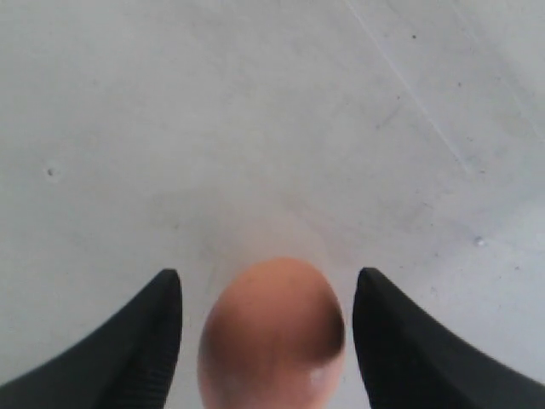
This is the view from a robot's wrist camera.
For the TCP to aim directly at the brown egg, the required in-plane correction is 0.000 meters right and 0.003 meters down.
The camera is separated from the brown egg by 0.105 meters.
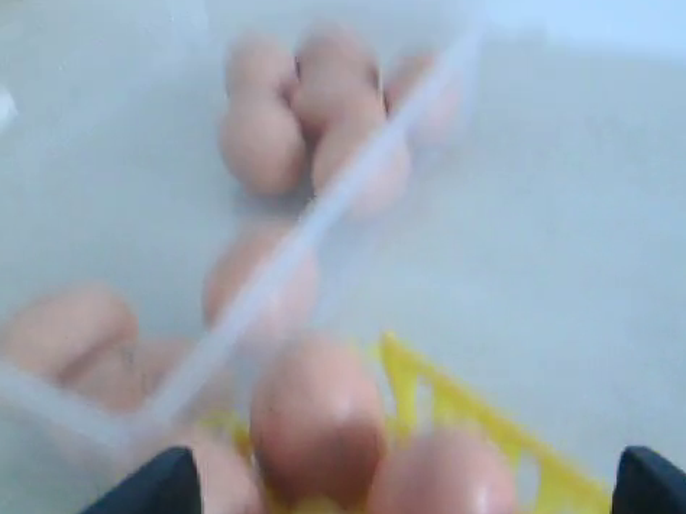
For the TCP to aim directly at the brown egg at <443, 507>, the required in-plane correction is 0.008 meters right and 0.035 meters down.
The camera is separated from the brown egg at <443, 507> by 0.173 meters.
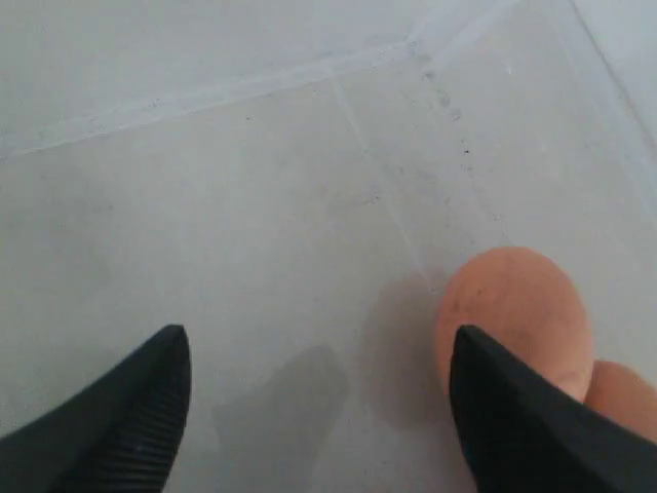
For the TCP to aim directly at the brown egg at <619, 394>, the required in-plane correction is 0.083 meters right and 0.023 meters down.
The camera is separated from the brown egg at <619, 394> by 0.144 meters.
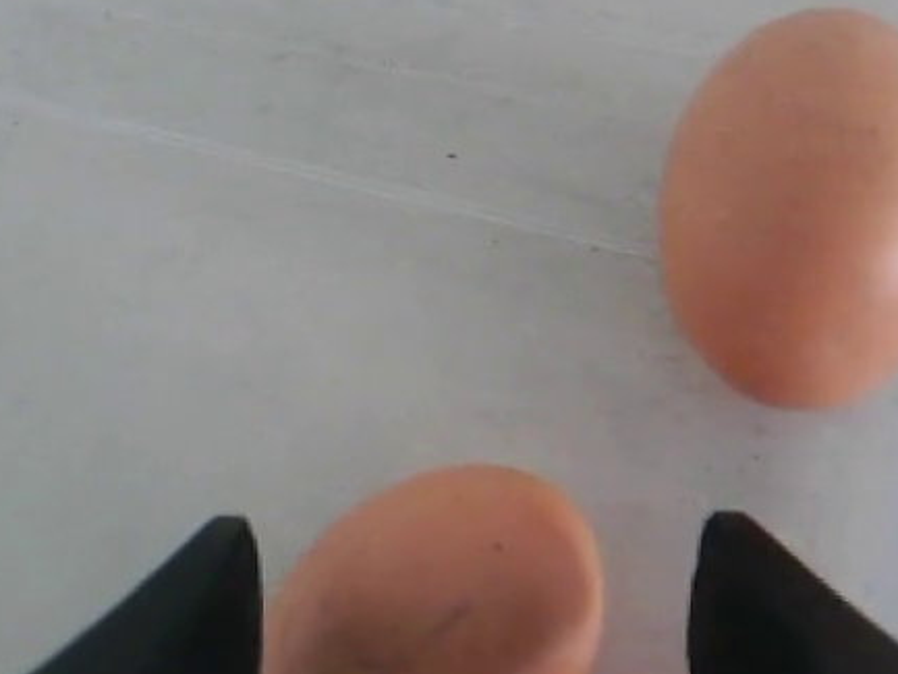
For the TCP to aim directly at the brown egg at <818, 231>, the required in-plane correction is 0.045 meters right and 0.036 meters up.
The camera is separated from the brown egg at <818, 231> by 0.133 meters.
